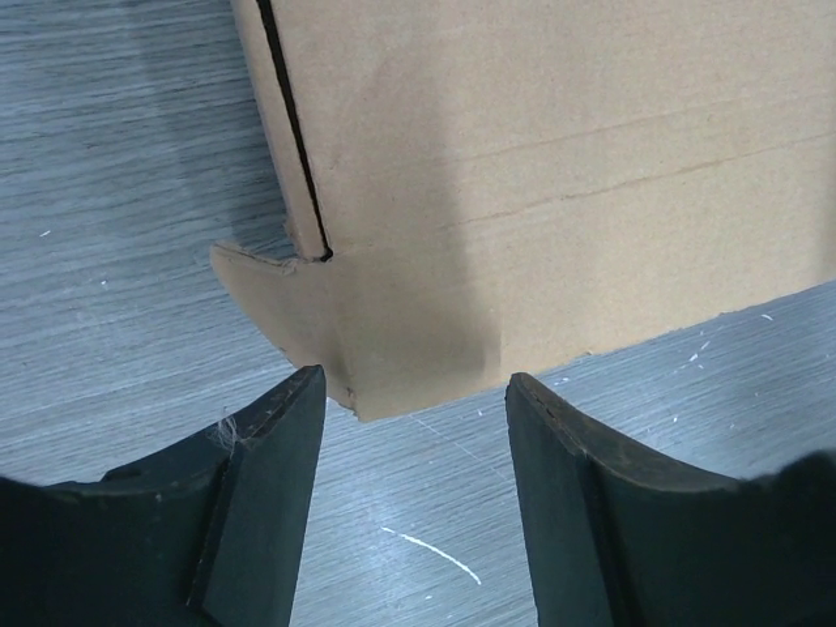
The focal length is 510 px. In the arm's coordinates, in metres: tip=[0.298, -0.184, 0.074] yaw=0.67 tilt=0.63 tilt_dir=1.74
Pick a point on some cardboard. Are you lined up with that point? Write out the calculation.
Cardboard: at (532, 183)
Going straight down, the gripper lands at: (410, 374)
Error right in the picture ~ 0.030 m
Error up in the picture ~ 0.054 m
Picture right, in the arm's axes = (cos(yaw), sin(yaw)) = (cos(0.67), sin(0.67)) = (0.784, 0.621)
Picture up, in the arm's axes = (-sin(yaw), cos(yaw)) = (-0.621, 0.784)
Move = error right * picture right + error up * picture up = 0.030 * (0.784, 0.621) + 0.054 * (-0.621, 0.784) = (-0.010, 0.061) m
New position = tip + move = (0.298, -0.184) + (-0.010, 0.061) = (0.288, -0.123) m
Distance to move = sqrt((-0.010)**2 + 0.061**2) = 0.062 m
Lined up (within 0.02 m)? 0.062 >= 0.02, so no
